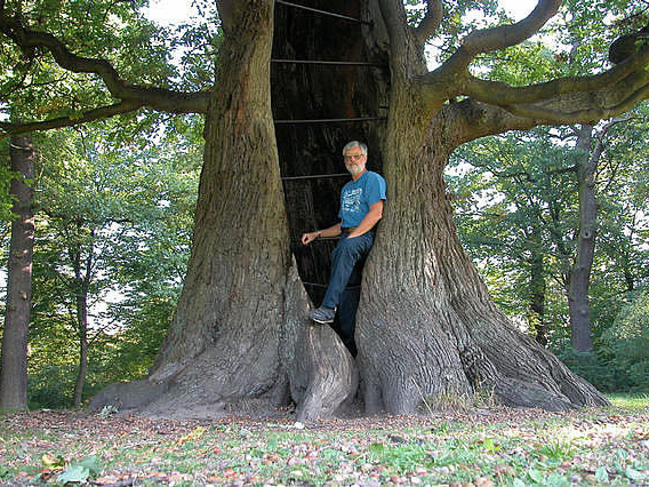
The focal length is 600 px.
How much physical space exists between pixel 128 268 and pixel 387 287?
43.9ft

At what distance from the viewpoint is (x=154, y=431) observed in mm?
4498

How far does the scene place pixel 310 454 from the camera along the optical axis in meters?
3.17

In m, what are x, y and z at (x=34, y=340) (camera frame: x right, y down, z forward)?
(-8.92, 2.98, 18.68)

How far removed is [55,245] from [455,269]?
47.4 ft

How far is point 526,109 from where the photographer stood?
21.8 feet

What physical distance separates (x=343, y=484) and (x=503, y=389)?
343cm

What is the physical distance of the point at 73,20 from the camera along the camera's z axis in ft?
34.5

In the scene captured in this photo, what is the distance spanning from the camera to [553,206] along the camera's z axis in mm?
21610

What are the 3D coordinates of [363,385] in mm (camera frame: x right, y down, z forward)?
(373, 1344, 5687)

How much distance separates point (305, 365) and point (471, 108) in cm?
378

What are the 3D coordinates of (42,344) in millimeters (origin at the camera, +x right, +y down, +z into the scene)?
(-9093, 3265, 19576)

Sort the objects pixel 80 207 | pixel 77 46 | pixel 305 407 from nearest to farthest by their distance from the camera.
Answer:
1. pixel 305 407
2. pixel 77 46
3. pixel 80 207

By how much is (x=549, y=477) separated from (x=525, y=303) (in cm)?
2062

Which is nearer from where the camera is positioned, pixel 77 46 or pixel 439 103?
pixel 439 103

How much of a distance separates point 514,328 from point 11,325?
11.2 m

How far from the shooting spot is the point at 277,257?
6.35 meters

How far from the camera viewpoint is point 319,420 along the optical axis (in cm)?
500

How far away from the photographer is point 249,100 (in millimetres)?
6441

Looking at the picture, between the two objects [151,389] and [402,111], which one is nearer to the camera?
[151,389]

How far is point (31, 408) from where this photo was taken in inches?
655

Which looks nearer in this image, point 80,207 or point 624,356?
point 624,356

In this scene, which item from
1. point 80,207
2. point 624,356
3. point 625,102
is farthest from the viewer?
point 80,207
